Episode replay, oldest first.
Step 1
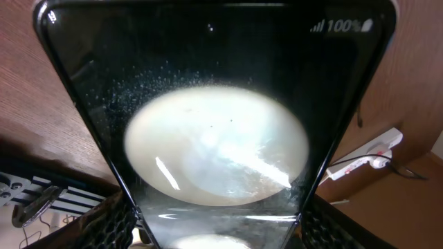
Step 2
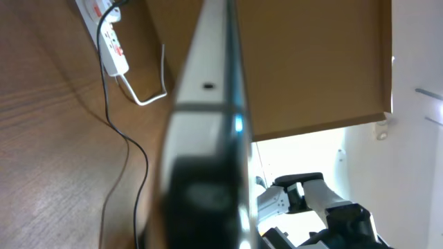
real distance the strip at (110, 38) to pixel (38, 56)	175 millimeters
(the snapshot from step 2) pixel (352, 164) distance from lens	3087 millimeters
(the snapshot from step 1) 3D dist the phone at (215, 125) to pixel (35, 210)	337 millimeters
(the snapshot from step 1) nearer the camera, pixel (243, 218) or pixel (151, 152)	pixel (151, 152)
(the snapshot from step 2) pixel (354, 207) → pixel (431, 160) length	3508 millimeters
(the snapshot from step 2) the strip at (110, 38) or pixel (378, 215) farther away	pixel (378, 215)
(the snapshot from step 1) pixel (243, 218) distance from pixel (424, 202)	1057 millimeters
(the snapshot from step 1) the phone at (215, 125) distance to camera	66 millimeters
